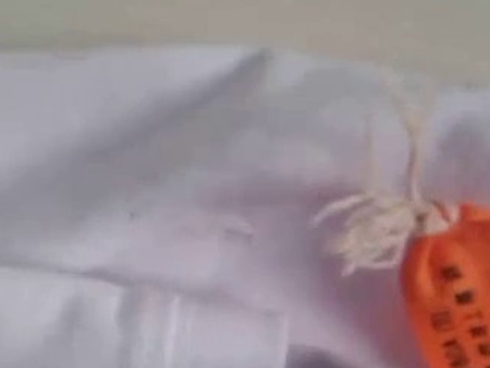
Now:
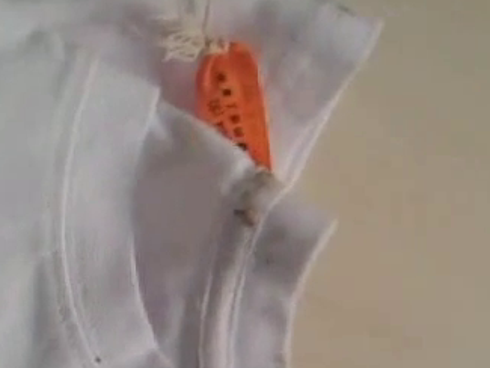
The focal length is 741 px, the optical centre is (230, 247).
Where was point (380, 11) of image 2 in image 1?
out of view
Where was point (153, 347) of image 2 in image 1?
out of view
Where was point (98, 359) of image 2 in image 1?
out of view
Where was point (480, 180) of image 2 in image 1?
out of view
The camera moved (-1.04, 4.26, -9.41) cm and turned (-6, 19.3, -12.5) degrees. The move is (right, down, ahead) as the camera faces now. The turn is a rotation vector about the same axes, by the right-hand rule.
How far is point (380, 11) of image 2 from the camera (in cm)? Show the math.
Match in image 1: out of view, so can't triangulate
Depth by eye ~ 25.4 cm
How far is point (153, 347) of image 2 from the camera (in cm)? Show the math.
Match in image 1: out of view, so can't triangulate
Depth by eye ~ 21.2 cm
